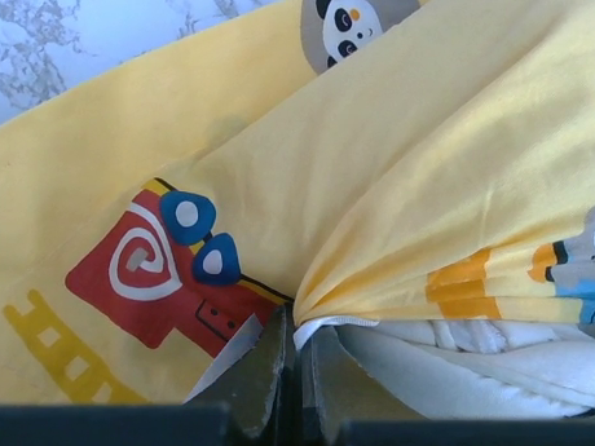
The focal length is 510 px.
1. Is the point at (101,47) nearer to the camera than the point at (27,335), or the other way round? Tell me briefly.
The point at (27,335).
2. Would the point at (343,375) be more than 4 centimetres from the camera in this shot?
yes
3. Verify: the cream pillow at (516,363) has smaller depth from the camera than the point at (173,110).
yes
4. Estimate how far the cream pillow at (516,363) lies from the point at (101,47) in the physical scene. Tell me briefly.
~19.7 centimetres
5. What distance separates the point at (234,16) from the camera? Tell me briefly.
26.7 centimetres or so.
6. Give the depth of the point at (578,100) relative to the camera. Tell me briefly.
The camera is 13.6 centimetres from the point at (578,100).
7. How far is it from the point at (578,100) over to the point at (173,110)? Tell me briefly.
~12.5 centimetres
